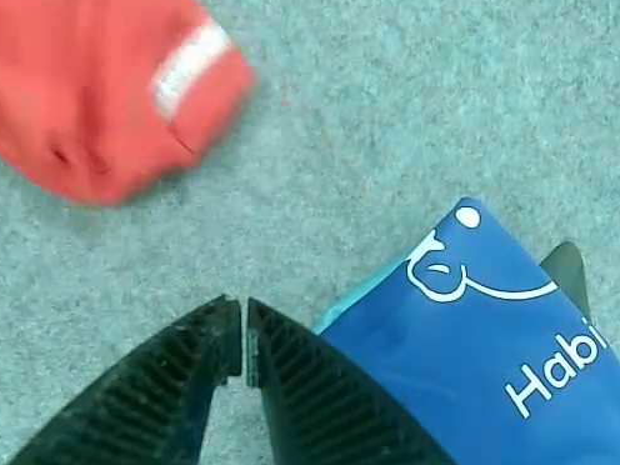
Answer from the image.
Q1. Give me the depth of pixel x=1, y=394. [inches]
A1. ~9.8 in

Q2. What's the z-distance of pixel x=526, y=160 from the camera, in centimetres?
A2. ~33.1 cm

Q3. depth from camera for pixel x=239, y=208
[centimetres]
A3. ~27.7 cm

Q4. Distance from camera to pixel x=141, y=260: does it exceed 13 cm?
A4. Yes

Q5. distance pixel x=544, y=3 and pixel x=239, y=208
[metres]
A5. ~0.203 m

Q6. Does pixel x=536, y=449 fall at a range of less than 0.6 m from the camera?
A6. Yes

